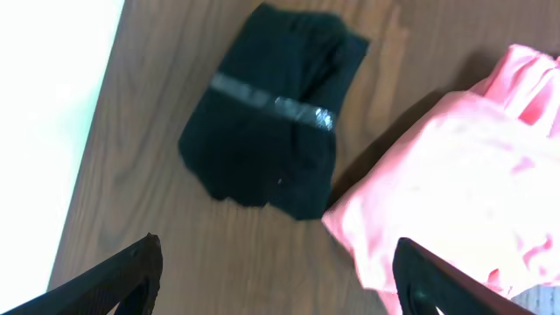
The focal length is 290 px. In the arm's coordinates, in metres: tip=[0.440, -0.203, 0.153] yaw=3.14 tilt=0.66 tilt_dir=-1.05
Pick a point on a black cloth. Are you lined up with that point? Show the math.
Black cloth: at (259, 157)
Spot straight below the gripper: (341, 222)
Offset right in the picture ≈ -0.060 m
Offset up in the picture ≈ 0.051 m
Picture right, in the arm's axes = (cos(yaw), sin(yaw)) = (cos(3.14), sin(3.14)) = (-1.000, 0.002)
Picture up, in the arm's axes = (-sin(yaw), cos(yaw)) = (-0.002, -1.000)
Move = offset right × picture right + offset up × picture up = -0.060 × (-1.000, 0.002) + 0.051 × (-0.002, -1.000) = (0.060, -0.051) m
Target = tip + move = (0.440, -0.203) + (0.060, -0.051) = (0.500, -0.254) m
Length of the move = √(0.060² + (-0.051)²) = 0.079 m
Lined up (within 0.02 m)? 0.079 ≥ 0.02, so no
